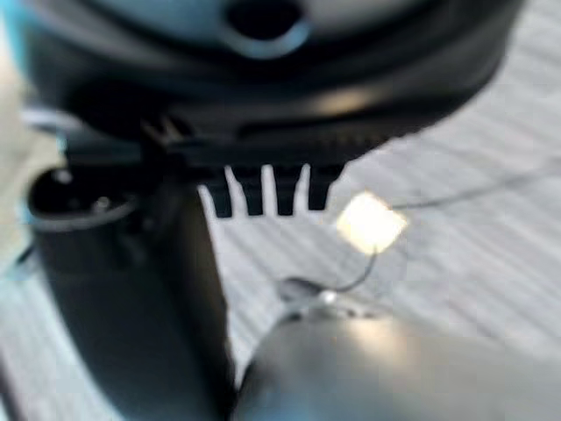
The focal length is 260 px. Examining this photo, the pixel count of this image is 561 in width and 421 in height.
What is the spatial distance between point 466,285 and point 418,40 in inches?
24.83

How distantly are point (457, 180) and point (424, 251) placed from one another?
0.17m

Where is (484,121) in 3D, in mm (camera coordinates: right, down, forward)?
(457, -219, 591)

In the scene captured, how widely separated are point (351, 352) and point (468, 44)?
92mm

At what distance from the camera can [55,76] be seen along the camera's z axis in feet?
0.15

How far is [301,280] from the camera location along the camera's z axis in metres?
0.61

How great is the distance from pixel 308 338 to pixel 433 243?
56.1cm

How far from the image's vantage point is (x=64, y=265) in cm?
5.0

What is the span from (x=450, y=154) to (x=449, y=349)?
2.061 ft

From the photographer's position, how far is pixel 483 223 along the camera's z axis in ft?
1.81

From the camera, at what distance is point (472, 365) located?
7.1 centimetres

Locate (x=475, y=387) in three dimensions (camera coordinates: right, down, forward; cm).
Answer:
(4.5, 3.9, 6.1)

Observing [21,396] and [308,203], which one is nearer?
[308,203]

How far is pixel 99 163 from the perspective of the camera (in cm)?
5.5

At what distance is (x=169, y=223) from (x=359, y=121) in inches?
1.82

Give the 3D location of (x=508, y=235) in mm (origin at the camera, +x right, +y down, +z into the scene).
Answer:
(466, 33, 538)

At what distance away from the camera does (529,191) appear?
1.773 feet

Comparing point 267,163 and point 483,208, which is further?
point 483,208

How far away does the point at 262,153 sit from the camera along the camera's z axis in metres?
0.06

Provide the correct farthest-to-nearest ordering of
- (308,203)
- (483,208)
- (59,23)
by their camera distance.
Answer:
(483,208) > (308,203) > (59,23)

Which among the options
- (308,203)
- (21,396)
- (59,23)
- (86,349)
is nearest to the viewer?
(59,23)

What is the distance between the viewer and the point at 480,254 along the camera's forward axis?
1.779ft
